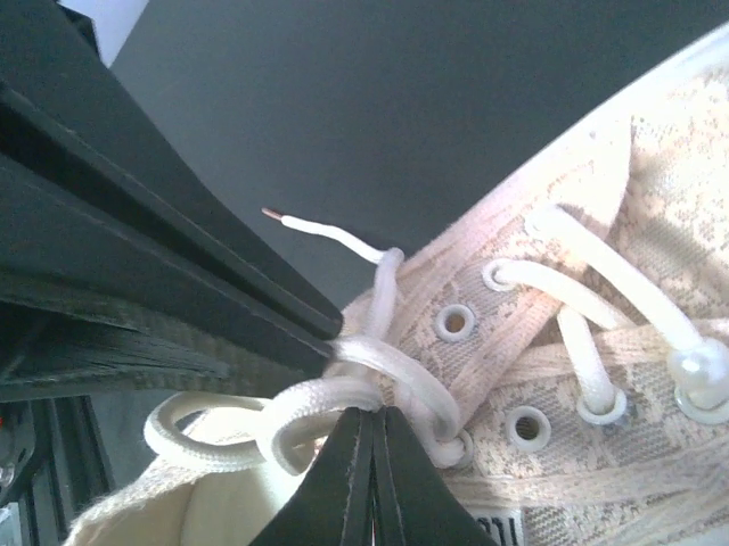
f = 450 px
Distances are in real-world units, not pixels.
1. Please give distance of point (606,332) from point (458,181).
About 0.101 m.
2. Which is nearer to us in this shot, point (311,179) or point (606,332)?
Point (606,332).
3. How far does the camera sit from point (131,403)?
About 0.266 m.
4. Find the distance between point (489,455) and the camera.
About 0.093 m.
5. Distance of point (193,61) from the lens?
About 0.364 m.
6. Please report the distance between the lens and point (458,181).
About 0.175 m.
